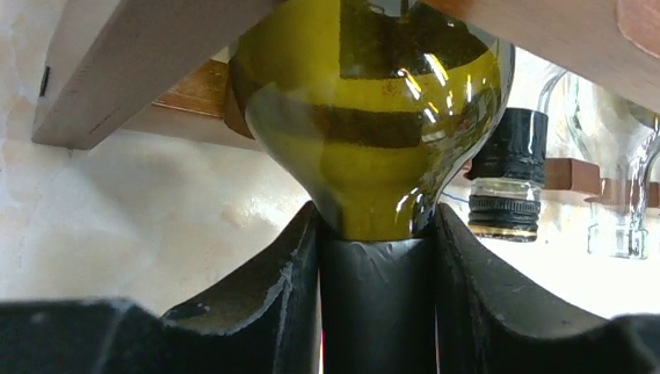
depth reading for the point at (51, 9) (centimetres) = 14.8
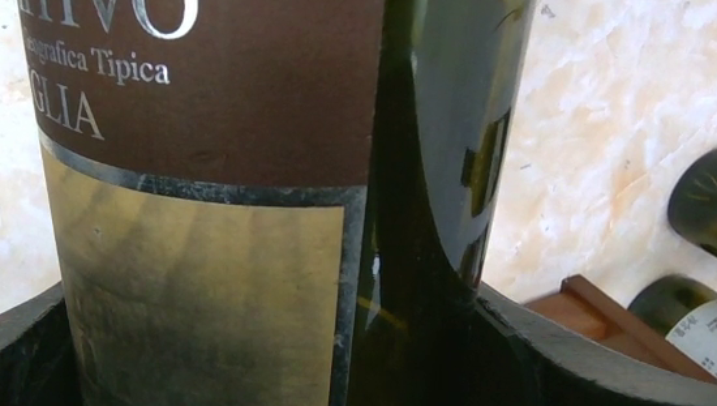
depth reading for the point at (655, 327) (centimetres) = 44.6
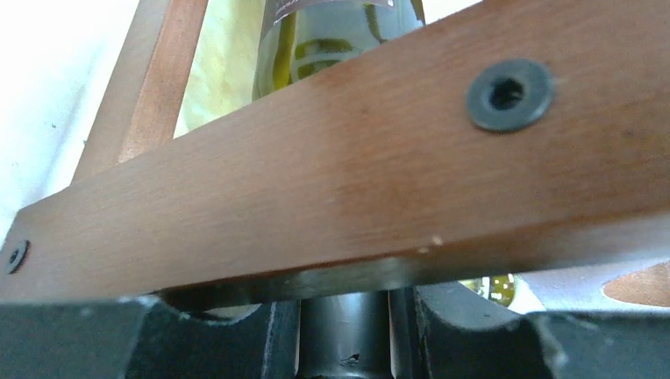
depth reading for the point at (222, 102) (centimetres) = 18.1
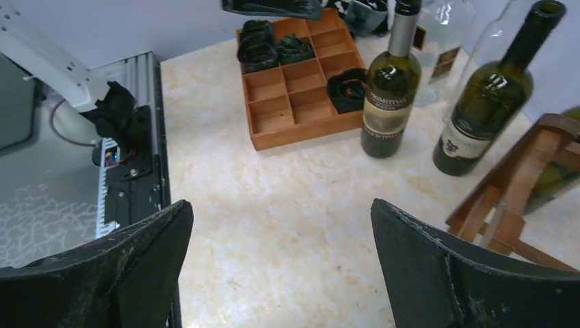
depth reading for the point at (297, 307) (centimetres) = 45.2
